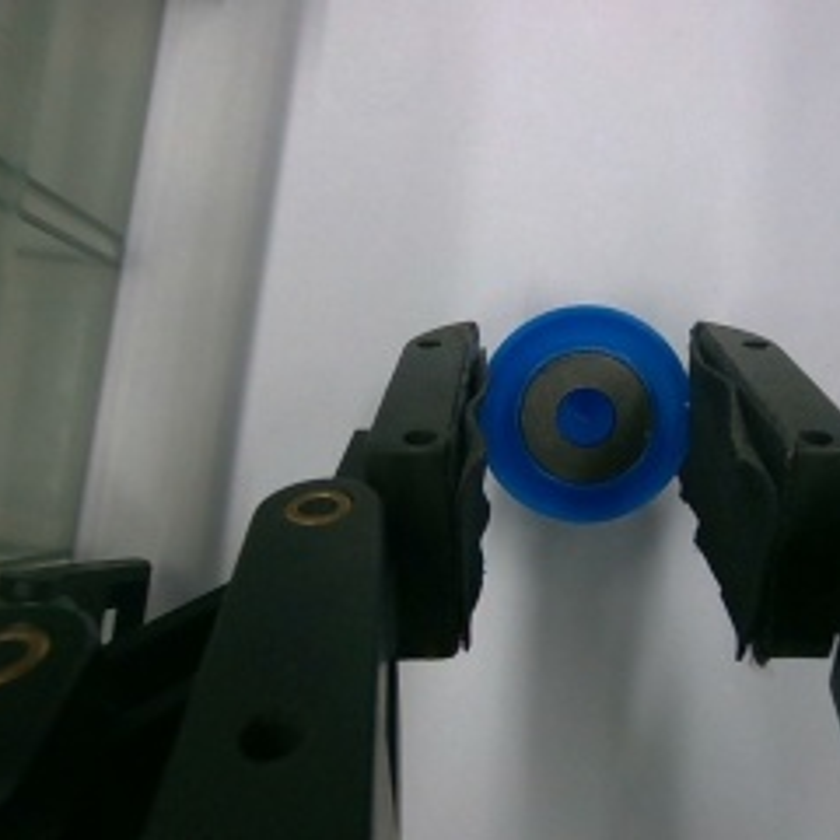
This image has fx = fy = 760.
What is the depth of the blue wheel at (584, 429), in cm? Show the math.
Physical span ≈ 2.7 cm
Edge pixels: (584, 306), (584, 519)
Apparent span = 519 - 306 = 213 px
Depth = focal length * physical span / apparent span = 760 * 2.7 / 213 = 9.6 cm
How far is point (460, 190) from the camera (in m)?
0.124
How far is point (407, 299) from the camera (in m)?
0.123
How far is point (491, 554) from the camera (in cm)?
12.1
